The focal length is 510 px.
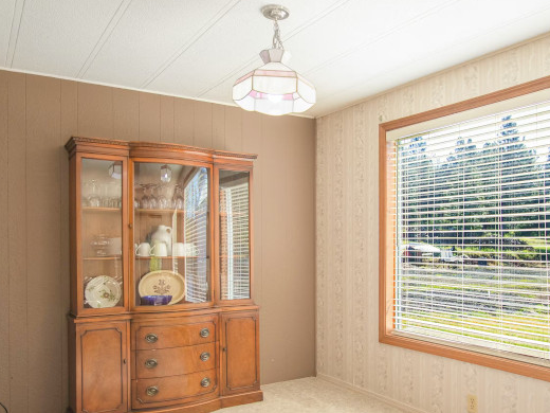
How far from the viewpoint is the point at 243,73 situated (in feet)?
12.5

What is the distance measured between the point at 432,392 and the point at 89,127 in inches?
128

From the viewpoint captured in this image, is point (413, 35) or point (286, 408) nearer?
point (413, 35)

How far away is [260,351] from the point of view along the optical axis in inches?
181

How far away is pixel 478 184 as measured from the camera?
135 inches

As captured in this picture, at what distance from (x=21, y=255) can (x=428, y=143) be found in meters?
3.10

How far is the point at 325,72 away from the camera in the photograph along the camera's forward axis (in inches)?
148

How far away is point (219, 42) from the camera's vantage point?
10.6ft

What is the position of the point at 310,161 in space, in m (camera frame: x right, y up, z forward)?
(0.35, 0.43, 5.02)

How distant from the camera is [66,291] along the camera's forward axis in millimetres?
3867

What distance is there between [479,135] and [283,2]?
64.6 inches

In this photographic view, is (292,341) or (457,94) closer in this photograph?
(457,94)

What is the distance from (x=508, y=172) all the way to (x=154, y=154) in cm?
245

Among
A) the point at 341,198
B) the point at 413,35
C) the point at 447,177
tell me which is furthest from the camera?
the point at 341,198

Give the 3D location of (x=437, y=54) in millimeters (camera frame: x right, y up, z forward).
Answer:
(1064, 989, 3382)

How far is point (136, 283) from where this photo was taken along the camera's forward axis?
12.5ft

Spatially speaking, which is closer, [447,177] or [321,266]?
[447,177]

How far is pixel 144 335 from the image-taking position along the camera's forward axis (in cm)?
371

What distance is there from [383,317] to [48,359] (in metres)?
2.58

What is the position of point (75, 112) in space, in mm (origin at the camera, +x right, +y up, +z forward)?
(-1509, 704, 3994)

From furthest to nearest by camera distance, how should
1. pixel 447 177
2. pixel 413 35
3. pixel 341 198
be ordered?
pixel 341 198 > pixel 447 177 > pixel 413 35

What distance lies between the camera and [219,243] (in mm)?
4132

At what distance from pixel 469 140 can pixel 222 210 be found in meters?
1.94
